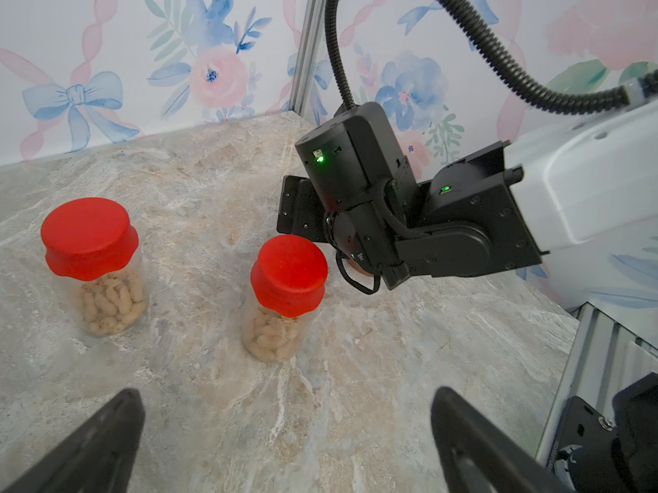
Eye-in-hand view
[request] Looking down the gripper's axis, how far ahead of the tips is the jar at (91, 242) (centimetres)? Number only.
[reply] 14.9
[request] Figure out whether the jar at (91, 242) lies left or right of the hand.
[reply] left
